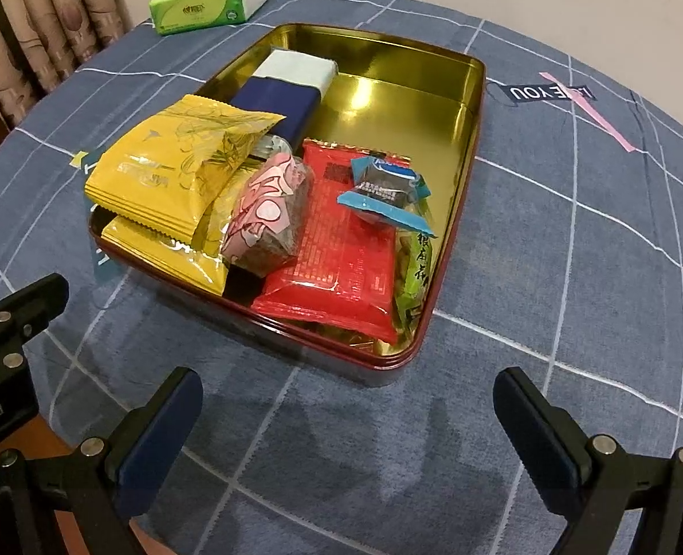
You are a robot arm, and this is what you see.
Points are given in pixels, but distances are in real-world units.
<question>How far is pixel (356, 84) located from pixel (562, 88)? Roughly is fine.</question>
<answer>Approximately 23 cm.</answer>
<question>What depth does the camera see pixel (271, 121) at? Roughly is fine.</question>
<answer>The camera is 18 cm from pixel (271, 121).</answer>
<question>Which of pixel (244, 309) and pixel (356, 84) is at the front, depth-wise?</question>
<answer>The closer one is pixel (244, 309).</answer>
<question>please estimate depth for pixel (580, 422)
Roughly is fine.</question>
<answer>Estimated at 15 cm.</answer>
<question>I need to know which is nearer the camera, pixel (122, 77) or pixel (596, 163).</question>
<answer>Going with pixel (596, 163).</answer>
